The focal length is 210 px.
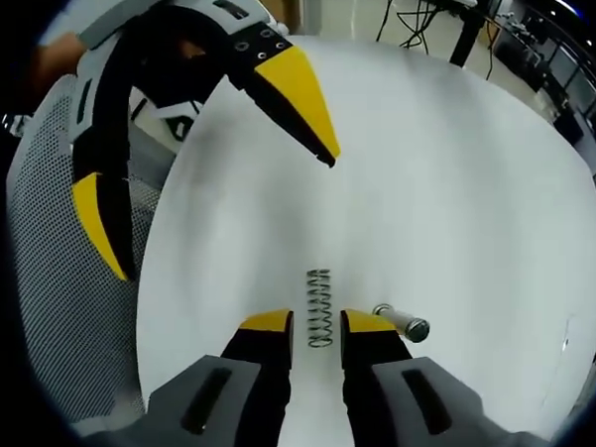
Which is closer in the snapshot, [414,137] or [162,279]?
[162,279]

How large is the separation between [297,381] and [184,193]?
17.5 centimetres

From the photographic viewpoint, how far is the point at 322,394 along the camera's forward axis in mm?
110

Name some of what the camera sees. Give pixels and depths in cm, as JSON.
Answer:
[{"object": "bare metal pin", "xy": [401, 322], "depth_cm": 8.1}, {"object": "loose spring", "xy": [318, 303], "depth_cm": 13.1}]

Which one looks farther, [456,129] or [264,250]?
[456,129]

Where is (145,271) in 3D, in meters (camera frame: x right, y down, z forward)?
(-0.138, 0.043, 0.150)

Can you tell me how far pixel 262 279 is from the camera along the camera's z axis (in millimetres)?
140

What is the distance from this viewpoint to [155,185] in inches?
7.03

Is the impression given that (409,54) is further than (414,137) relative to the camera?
Yes

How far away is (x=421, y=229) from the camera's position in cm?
14.0

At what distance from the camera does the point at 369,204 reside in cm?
15.0

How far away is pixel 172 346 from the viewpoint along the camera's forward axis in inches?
5.02

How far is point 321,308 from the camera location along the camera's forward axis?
129 millimetres

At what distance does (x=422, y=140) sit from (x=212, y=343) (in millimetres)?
251

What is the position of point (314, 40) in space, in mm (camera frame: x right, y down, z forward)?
(22, -297, 244)

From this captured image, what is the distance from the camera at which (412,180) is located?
153 millimetres

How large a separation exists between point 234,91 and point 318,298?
239 mm

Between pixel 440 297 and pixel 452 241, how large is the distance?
0.046 m
